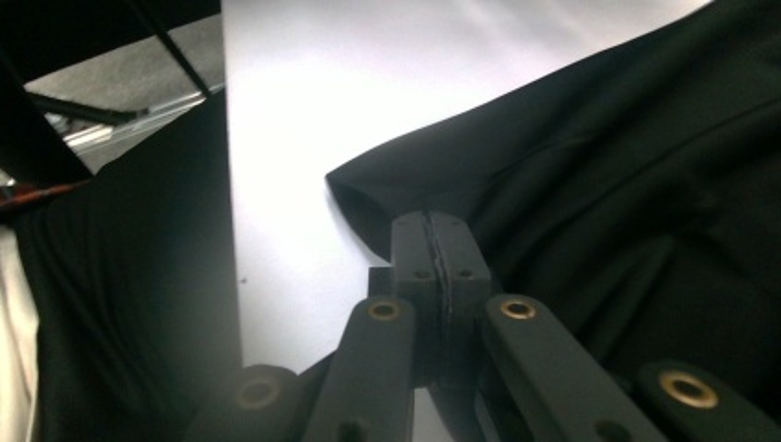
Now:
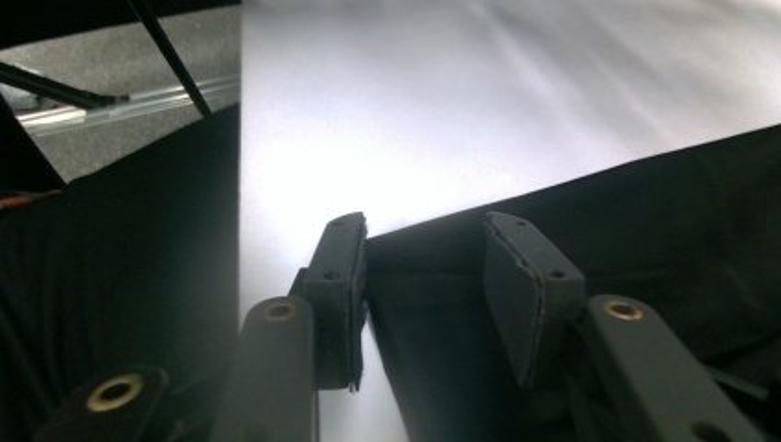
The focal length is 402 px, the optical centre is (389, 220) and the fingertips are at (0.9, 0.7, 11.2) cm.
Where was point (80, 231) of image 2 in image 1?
[112, 206]
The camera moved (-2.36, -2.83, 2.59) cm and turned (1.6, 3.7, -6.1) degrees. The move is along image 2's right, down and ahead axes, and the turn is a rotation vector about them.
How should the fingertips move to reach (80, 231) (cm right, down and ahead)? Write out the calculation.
In image 1: (112, 206)
Lens distortion: small
Without the rotation = (112, 206) rotated by (-1.6, -3.7, 6.1) degrees = (75, 185)
Disparity in y = 185 - 231 = -46 px
Pixels from centre = 185 - 220 = -35 px
Depth = (focal length × move down - pixels from centre × move ahead) / disparity = (402 × (-2.83) - (-35) × 2.59) / (-46) = (-1137.66 - (-90.65)) / (-46) = -1047.01 / (-46) = 22.8 cm
Right of the camera ≈ -17.8 cm
Down from the camera ≈ 0.6 cm
From the fingertips = (right, down, depth) - fingertips = (-17.8, 0.6, 22.8) - (0.9, 0.7, 11.2) = (-18.7, -0.1, 11.6) cm
Would closing now pinch that exact spot? no
